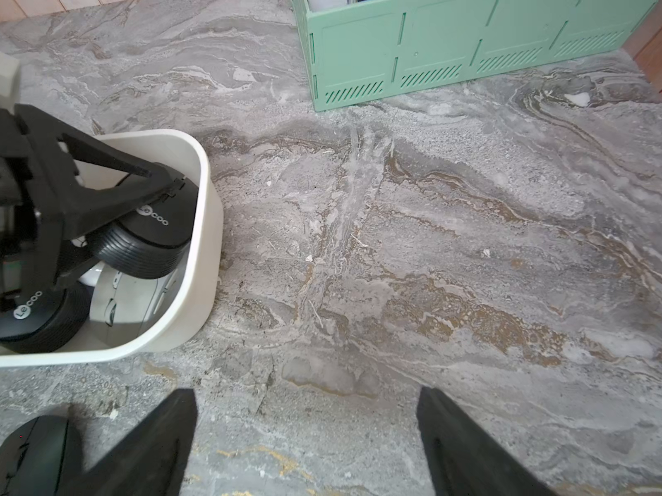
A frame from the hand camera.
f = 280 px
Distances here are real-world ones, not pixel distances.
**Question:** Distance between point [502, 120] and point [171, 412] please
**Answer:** about 34.3cm

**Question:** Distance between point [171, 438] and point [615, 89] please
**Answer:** about 43.9cm

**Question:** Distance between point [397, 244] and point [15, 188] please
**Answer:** about 23.5cm

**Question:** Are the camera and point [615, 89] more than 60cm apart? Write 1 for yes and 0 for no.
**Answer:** 0

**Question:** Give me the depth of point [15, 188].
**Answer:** about 11.0cm

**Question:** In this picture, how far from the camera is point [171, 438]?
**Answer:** about 7.5cm

